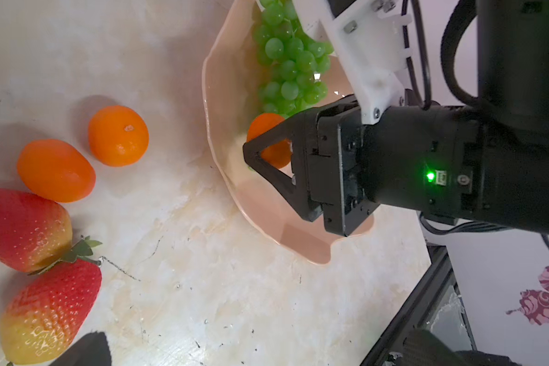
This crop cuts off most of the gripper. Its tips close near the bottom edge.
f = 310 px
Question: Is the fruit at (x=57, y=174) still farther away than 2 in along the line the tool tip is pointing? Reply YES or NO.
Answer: YES.

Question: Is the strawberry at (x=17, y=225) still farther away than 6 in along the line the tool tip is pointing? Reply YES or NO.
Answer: NO.

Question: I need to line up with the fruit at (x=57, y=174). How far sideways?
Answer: 115 mm left to line up with the fruit at (x=57, y=174).

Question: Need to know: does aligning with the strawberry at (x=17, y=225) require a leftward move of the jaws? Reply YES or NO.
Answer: YES.

